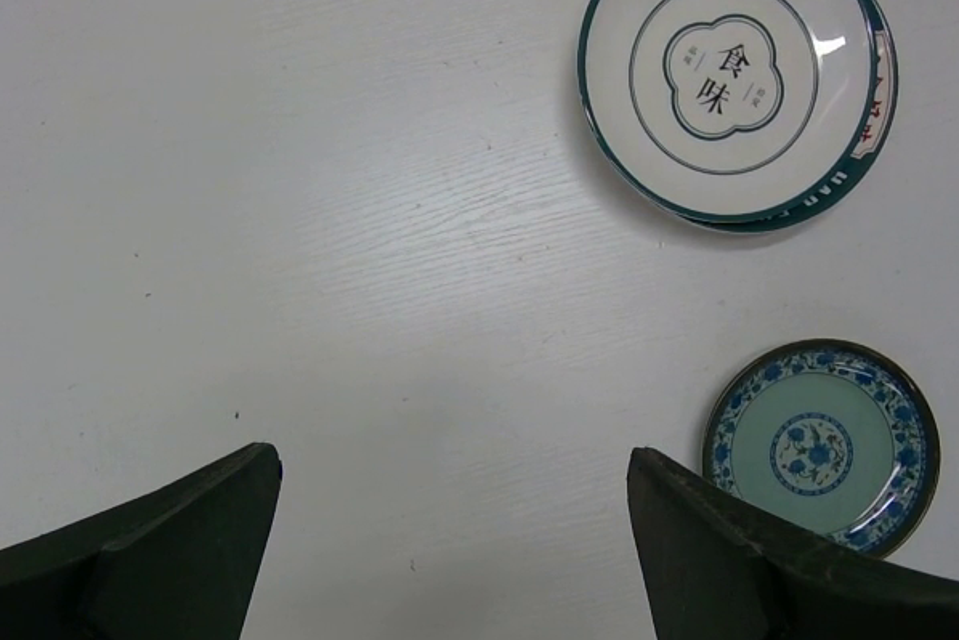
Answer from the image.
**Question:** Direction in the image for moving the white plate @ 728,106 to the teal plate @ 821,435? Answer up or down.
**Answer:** down

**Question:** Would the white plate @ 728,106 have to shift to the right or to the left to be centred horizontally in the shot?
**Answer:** left

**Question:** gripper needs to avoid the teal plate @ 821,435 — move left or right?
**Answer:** left

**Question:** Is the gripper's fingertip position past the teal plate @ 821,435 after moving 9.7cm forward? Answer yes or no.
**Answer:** no

